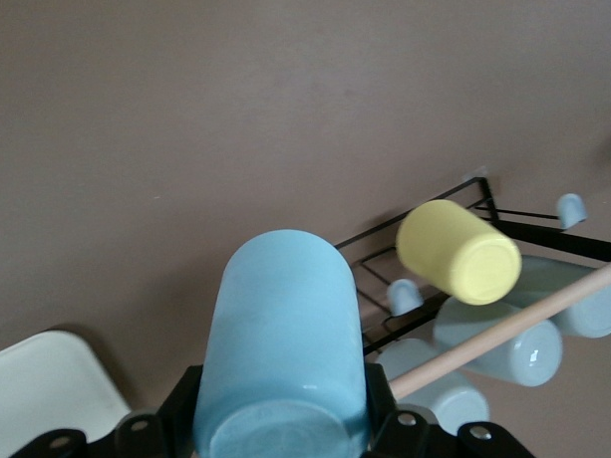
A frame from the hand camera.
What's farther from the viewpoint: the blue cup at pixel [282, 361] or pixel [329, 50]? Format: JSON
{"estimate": "pixel [329, 50]"}

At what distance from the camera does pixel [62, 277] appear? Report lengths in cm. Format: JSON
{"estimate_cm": 37.1}

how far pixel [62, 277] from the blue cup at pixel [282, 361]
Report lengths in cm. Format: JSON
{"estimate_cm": 34.1}

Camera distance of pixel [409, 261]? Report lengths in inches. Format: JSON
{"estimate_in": 13.2}

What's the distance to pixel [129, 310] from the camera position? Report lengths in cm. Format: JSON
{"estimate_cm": 38.8}

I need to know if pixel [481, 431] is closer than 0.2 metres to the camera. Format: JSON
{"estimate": true}

